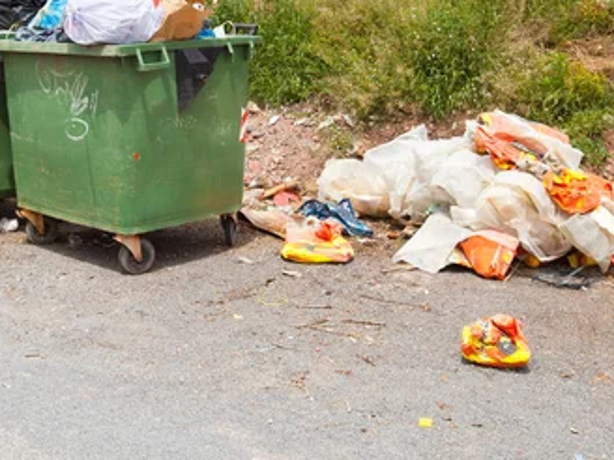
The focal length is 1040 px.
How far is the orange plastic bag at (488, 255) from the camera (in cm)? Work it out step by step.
Endpoints: (458, 248), (518, 248)
True span ≈ 31.6 cm
Span in pixels = 518 − 458 = 60 px
Distance = focal length × true span ÷ span in pixels = 1040 × 31.6 ÷ 60 = 547.7 cm
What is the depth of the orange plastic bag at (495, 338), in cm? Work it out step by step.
Endpoints: (459, 347), (530, 347)
True span ≈ 28.9 cm
Span in pixels = 530 − 459 = 71 px
Distance = focal length × true span ÷ span in pixels = 1040 × 28.9 ÷ 71 = 423.3 cm
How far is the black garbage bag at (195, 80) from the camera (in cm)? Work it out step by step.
Endpoints: (181, 49), (181, 111)
True span ≈ 34.2 cm
Span in pixels = 111 − 49 = 62 px
Distance = focal length × true span ÷ span in pixels = 1040 × 34.2 ÷ 62 = 573.7 cm
